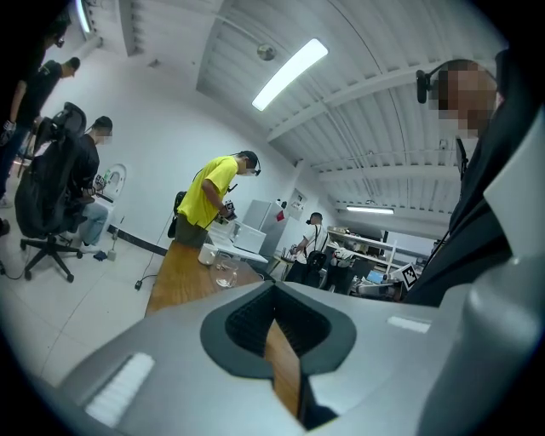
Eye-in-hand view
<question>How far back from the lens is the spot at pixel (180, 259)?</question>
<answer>It's roughly 549 mm from the lens.</answer>
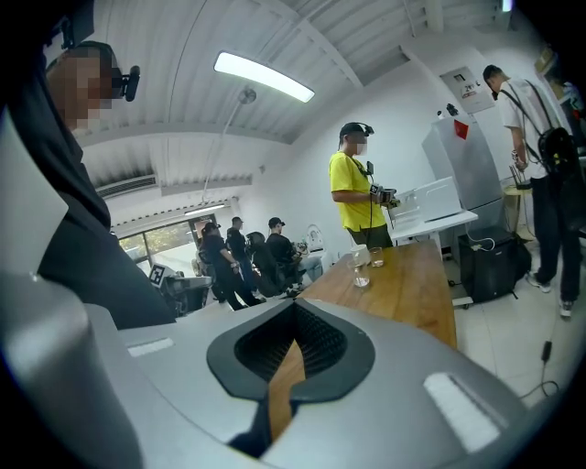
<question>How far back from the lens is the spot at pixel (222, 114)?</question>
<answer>It's roughly 1453 mm from the lens.</answer>
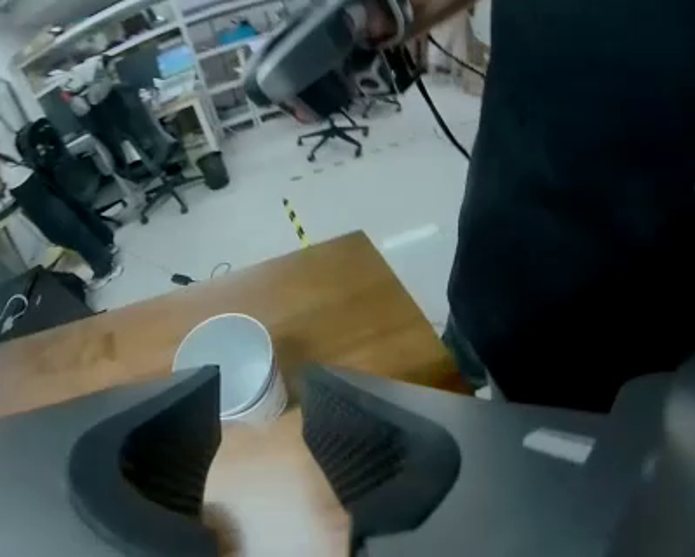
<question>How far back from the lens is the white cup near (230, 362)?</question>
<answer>It's roughly 208 mm from the lens.</answer>
